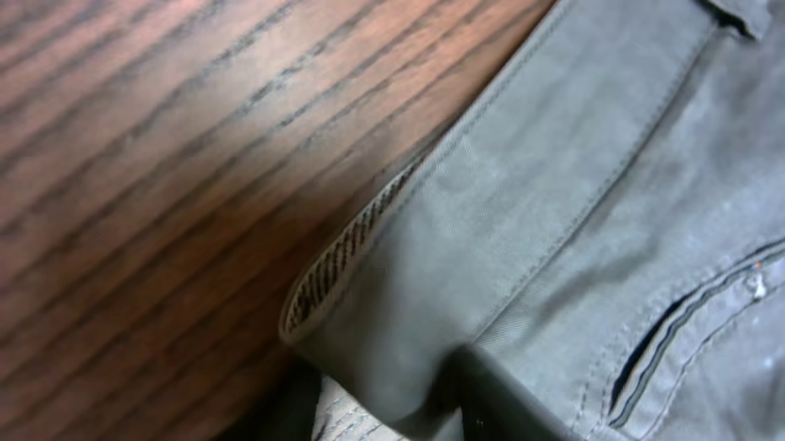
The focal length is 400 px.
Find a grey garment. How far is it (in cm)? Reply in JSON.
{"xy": [570, 249], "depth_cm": 10.3}
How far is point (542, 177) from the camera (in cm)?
9.9
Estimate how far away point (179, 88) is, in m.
0.085
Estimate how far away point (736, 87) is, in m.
0.111
